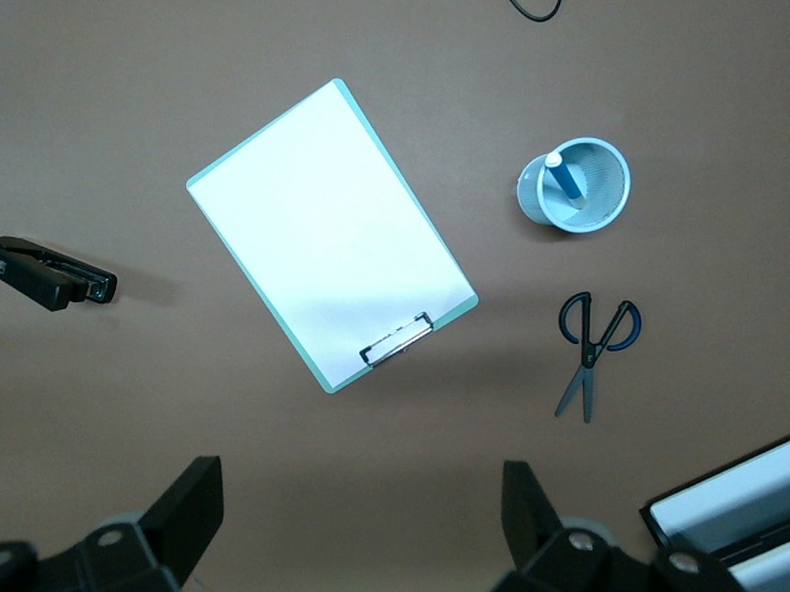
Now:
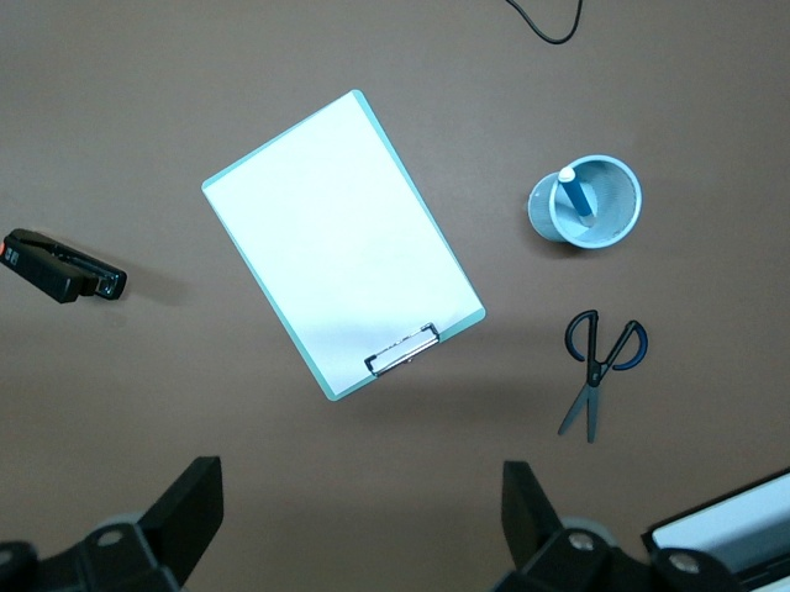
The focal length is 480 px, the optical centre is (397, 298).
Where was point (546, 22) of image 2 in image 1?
[528, 1]
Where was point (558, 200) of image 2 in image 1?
[547, 184]
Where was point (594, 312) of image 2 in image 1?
[587, 294]
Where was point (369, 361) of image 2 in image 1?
[364, 353]
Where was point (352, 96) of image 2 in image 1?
[333, 85]
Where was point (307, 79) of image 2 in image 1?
[287, 70]
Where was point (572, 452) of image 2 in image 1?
[569, 432]
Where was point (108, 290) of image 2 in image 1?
[99, 294]
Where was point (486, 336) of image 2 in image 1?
[480, 322]
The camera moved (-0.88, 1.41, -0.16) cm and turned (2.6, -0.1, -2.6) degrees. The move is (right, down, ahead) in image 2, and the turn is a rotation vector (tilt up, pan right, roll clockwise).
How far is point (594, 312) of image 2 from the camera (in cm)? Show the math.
In image 1: (587, 294)
Lens distortion: small
Without the rotation = (587, 294) rotated by (-2.6, 0.1, 2.6) degrees = (588, 324)
Parallax in y = 324 - 312 = 12 px
Pixels from centre = 324 - 298 = 26 px
Depth = (focal length * move down - pixels from centre * move ahead) / parallax = (480 * 1.41 - 26 * (-0.16)) / 12 = (676.8 - (-4.16)) / 12 = 680.96 / 12 = 56.7 cm
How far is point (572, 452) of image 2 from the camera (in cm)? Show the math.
In image 1: (569, 432)
Lens distortion: small
Without the rotation = (569, 432) rotated by (-2.6, 0.1, 2.6) degrees = (566, 464)
Parallax in y = 464 - 452 = 12 px
Pixels from centre = 464 - 298 = 166 px
Depth = (focal length * move down - pixels from centre * move ahead) / parallax = (480 * 1.41 - 166 * (-0.16)) / 12 = (676.8 - (-26.56)) / 12 = 703.36 / 12 = 58.6 cm
